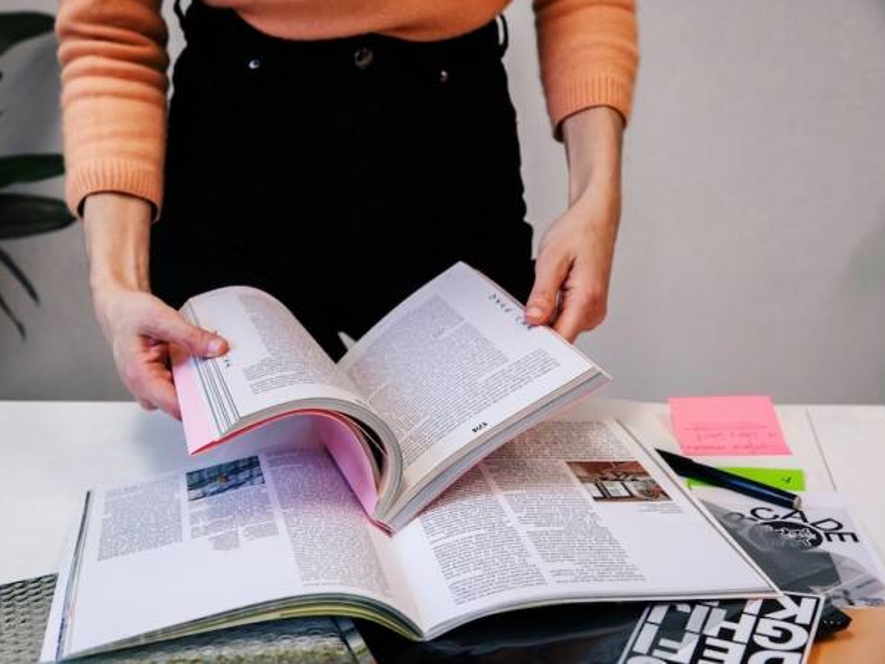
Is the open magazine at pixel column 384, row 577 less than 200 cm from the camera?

Yes

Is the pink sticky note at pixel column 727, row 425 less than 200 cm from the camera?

Yes

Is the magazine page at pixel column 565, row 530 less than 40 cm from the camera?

No

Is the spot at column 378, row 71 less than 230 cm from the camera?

Yes

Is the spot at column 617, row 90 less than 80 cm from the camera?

No

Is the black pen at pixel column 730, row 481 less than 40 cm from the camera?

No

